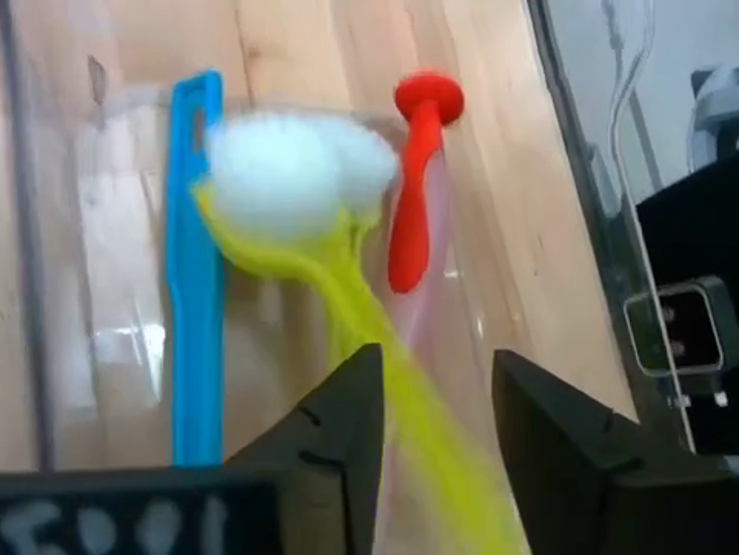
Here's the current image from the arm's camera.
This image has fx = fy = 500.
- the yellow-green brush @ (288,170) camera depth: 14.4 cm
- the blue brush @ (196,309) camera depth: 15.5 cm
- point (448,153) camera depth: 24.1 cm
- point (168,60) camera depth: 18.5 cm
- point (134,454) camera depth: 15.4 cm
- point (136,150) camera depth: 17.3 cm
